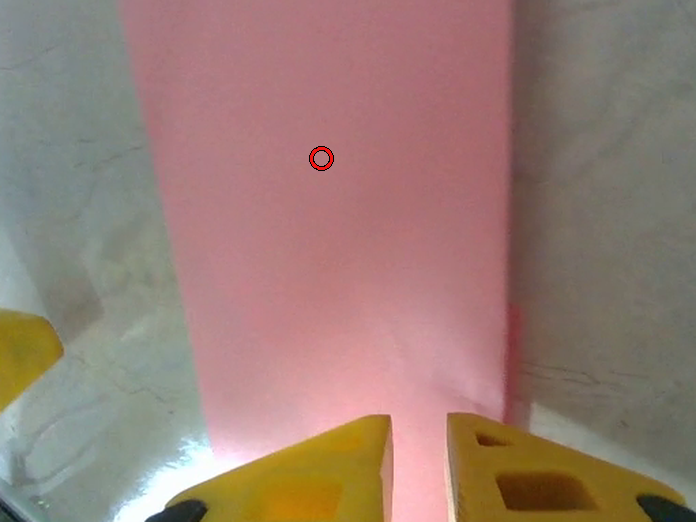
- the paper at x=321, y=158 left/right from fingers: Left by 19 mm.
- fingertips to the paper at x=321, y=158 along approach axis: 35 mm.
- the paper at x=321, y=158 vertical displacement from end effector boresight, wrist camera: Up by 40 mm.
